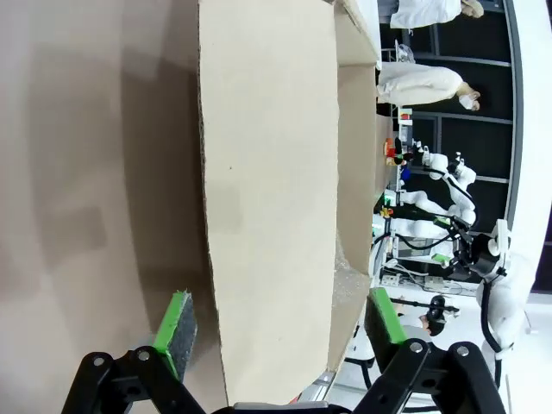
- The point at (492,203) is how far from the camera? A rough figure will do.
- Depth: 405 centimetres.
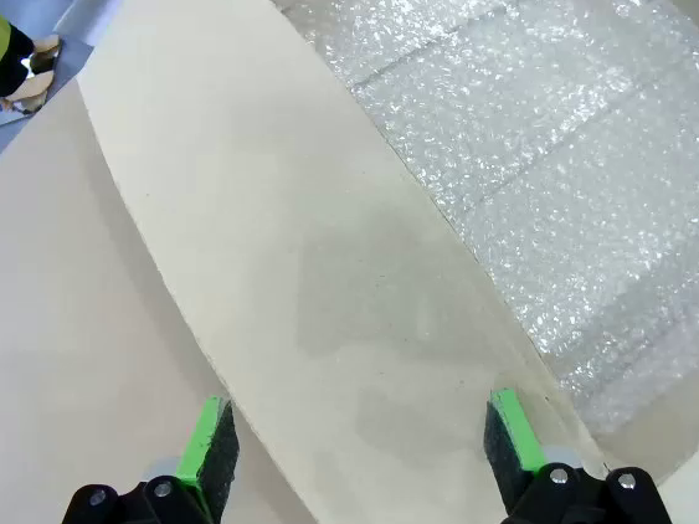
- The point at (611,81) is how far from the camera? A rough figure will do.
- Depth: 23 centimetres.
